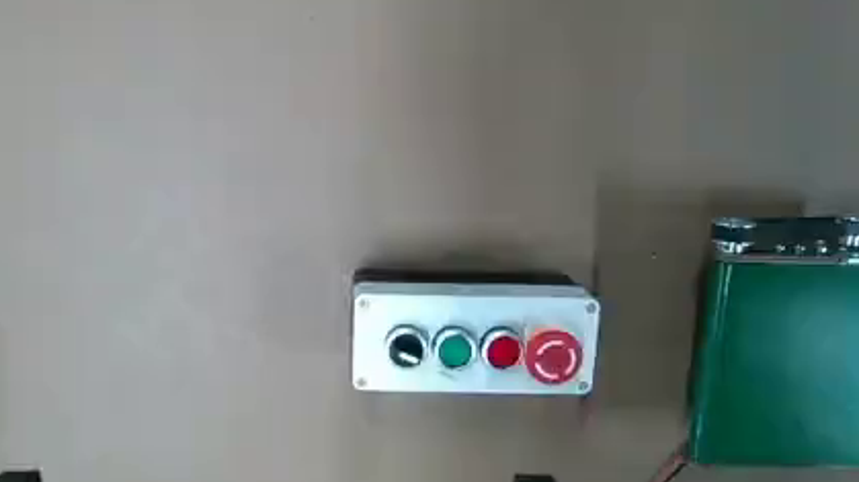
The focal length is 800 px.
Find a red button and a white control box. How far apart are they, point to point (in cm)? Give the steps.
Red button: pixel (552, 349), depth: about 54.0 cm
White control box: pixel (466, 339), depth: about 54.7 cm
Offset across the image: about 5.8 cm
Depth offset = 54.7 - 54.0 = 0.7 cm
Total distance = sqrt(offset across the image^2 + depth offset^2) = sqrt(5.8^2 + 0.7^2) = 5.8 cm
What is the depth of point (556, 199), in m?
0.601
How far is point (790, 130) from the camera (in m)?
0.589
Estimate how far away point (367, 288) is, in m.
0.564
